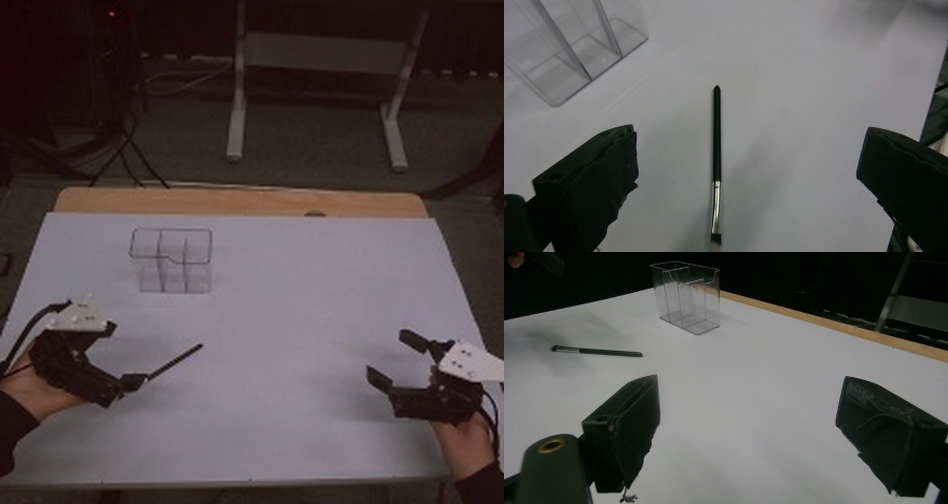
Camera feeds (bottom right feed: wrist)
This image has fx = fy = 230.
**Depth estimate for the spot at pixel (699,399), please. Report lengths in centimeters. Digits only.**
26.9

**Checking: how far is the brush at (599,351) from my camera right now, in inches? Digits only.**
14.0

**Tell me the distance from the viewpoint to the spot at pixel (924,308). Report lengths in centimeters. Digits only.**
133.8

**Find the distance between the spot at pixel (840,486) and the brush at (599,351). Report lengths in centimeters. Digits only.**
36.3

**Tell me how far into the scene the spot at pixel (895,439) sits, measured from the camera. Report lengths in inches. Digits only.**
2.5

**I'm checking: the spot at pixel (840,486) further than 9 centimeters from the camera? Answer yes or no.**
yes

